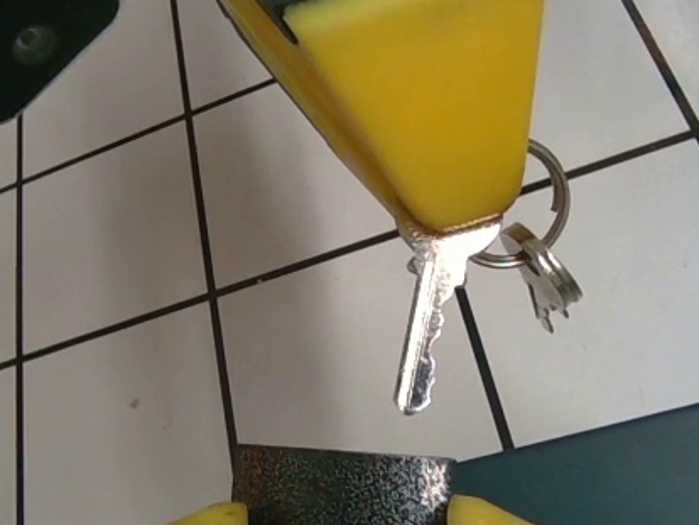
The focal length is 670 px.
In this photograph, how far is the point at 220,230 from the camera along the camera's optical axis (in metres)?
0.297

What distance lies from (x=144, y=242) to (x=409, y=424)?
15.1cm

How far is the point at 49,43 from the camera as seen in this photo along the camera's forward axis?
5.59 inches

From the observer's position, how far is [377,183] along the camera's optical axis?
0.109 meters

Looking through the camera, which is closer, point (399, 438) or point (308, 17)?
point (308, 17)

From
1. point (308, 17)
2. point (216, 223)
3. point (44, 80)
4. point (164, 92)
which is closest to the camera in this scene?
point (308, 17)

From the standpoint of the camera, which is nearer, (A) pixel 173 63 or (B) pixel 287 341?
(B) pixel 287 341

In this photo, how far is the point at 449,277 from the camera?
0.341 ft

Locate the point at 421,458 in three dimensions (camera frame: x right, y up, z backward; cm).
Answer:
(1.0, -2.6, -8.8)

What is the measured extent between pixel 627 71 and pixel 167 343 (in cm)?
21.7

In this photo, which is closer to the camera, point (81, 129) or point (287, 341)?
point (287, 341)

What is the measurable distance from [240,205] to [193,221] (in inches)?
0.93

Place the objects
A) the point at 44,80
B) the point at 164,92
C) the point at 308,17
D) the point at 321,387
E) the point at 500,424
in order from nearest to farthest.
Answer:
the point at 308,17, the point at 44,80, the point at 500,424, the point at 321,387, the point at 164,92

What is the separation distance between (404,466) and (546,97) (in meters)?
0.222

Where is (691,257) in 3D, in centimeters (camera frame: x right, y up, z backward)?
(11.8, 0.2, -23.4)

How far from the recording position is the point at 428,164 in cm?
9.7

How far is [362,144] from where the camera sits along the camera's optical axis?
0.099 m

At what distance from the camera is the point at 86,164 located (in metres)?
0.337

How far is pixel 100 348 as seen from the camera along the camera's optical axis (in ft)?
0.952

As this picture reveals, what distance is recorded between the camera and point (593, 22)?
0.284 meters

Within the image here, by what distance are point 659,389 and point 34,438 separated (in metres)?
0.249

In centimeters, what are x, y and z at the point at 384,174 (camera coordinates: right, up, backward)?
(0.5, 1.3, -10.1)
